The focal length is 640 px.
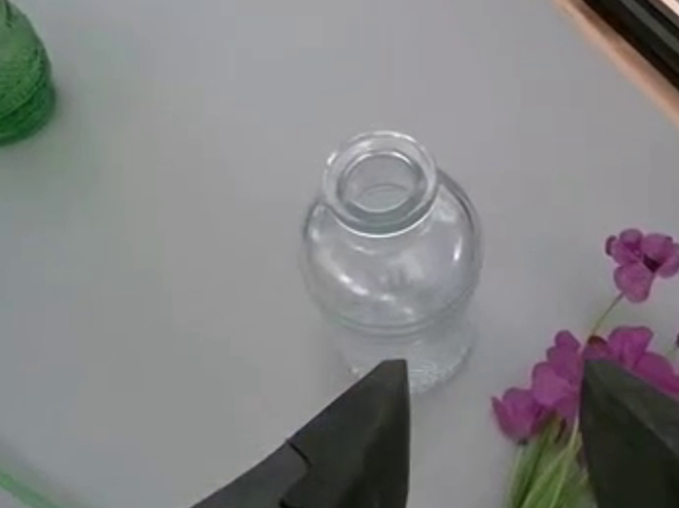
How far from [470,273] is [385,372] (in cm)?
11.7

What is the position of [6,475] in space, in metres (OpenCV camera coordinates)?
(-0.143, 0.097, 0.297)

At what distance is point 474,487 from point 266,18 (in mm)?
295

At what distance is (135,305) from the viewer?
0.327 meters

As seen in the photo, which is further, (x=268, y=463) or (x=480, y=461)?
(x=480, y=461)

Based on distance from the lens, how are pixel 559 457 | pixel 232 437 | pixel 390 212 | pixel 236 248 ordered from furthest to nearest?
pixel 236 248 → pixel 232 437 → pixel 559 457 → pixel 390 212

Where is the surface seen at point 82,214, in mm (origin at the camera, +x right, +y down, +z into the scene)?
(-131, -20, 356)

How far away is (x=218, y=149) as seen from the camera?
363mm

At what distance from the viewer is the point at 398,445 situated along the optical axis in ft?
0.278

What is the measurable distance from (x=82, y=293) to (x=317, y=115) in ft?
0.498

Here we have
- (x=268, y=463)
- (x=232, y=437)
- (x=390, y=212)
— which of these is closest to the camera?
(x=268, y=463)

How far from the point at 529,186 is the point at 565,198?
1.9 cm

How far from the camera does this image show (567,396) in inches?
9.80

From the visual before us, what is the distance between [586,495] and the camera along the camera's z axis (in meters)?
0.248

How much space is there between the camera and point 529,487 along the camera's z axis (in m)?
0.254

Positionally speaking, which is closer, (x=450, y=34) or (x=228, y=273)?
(x=228, y=273)

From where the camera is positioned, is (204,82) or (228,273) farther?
(204,82)

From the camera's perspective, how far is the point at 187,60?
1.296ft

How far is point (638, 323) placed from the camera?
28.2 cm

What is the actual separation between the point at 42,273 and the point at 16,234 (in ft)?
0.098

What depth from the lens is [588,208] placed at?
0.313 meters

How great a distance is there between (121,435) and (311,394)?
8.6 centimetres

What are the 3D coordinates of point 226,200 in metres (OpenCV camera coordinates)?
(-0.057, -0.027, 0.347)
